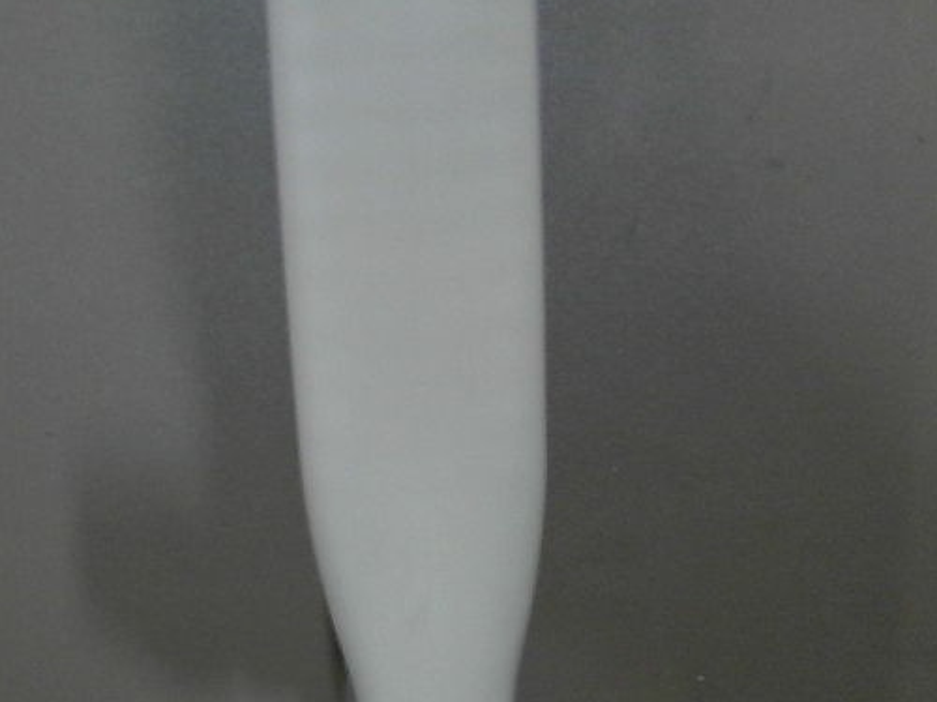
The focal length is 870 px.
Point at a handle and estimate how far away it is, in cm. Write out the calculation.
Location: (413, 330)
Edges: (296, 407), (545, 398)
Apparent span = √((545 - 296)² + (407 - 398)²) = 249 px
Physical span ≈ 3.8 cm
Distance = focal length × physical span / apparent span = 870 × 3.8 / 249 = 13.3 cm
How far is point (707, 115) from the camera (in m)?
0.187
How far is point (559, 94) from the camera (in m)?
0.188
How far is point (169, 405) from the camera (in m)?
0.192
